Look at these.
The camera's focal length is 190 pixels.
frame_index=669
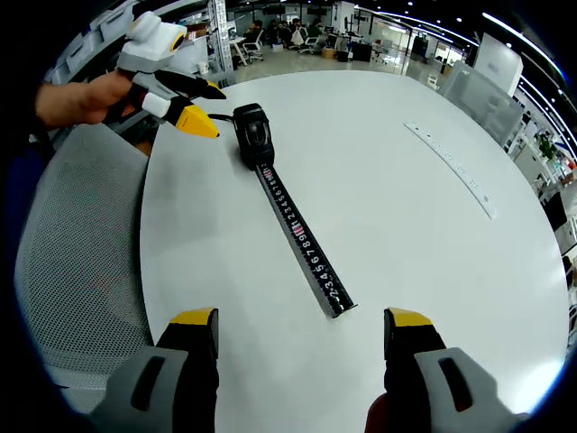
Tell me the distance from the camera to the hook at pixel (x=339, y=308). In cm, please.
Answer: 16.4 cm.
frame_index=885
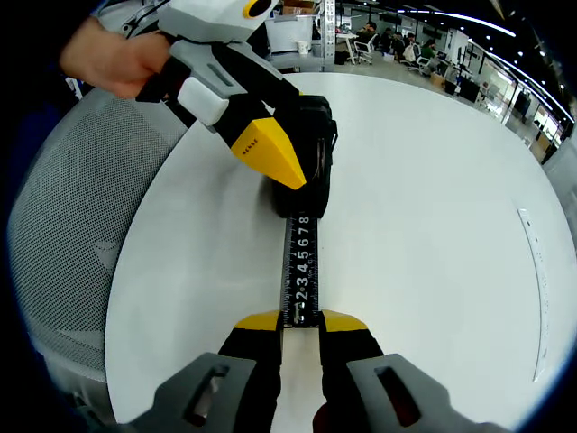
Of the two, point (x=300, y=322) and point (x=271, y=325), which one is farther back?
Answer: Point (x=300, y=322).
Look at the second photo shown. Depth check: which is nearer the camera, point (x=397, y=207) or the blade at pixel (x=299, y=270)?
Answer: The blade at pixel (x=299, y=270).
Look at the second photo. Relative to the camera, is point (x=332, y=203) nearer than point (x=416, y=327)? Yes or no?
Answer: No.
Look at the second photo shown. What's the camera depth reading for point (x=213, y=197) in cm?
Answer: 18.8 cm.
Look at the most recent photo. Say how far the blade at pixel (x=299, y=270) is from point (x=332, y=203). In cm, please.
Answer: 7.4 cm.
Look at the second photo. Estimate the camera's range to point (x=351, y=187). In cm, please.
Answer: 18.0 cm.
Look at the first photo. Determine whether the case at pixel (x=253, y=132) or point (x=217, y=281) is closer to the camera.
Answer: Point (x=217, y=281).
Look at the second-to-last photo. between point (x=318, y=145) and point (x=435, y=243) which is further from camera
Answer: Point (x=318, y=145).
